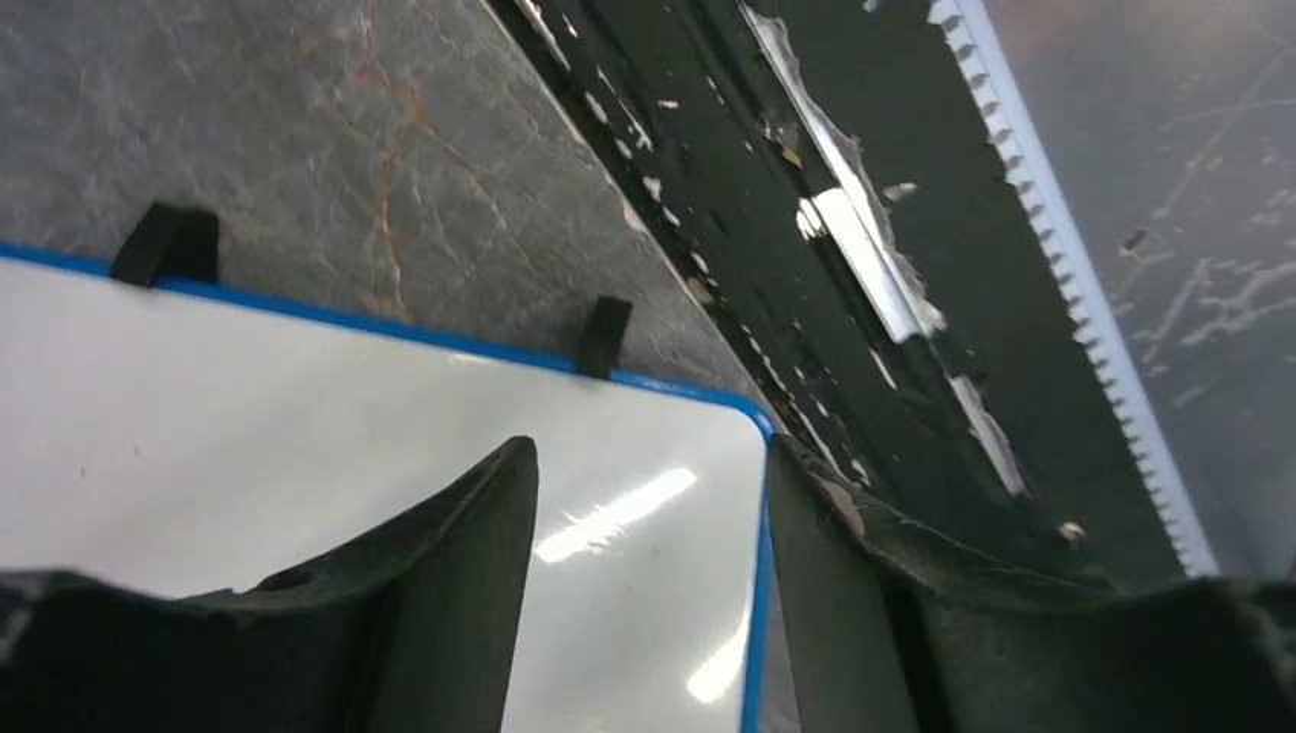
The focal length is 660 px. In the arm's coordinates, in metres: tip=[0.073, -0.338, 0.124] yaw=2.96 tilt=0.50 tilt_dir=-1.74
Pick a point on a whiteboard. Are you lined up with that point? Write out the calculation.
Whiteboard: at (231, 423)
Spot straight below the gripper: (655, 303)
Gap right in the image: about -0.141 m
Gap up in the image: about -0.025 m
Image right, in the arm's axes = (cos(yaw), sin(yaw)) = (cos(2.96), sin(2.96)) = (-0.984, 0.181)
Image up, in the arm's axes = (-sin(yaw), cos(yaw)) = (-0.181, -0.984)
Move = gap right * image right + gap up * image up = -0.141 * (-0.984, 0.181) + (-0.025) * (-0.181, -0.984) = (0.143, -0.001) m
Target = tip + move = (0.073, -0.338) + (0.143, -0.001) = (0.216, -0.339) m
Length of the move = sqrt(0.143^2 + (-0.001)^2) = 0.143 m
Lined up (within 0.02 m)? 0.143 >= 0.02, so no
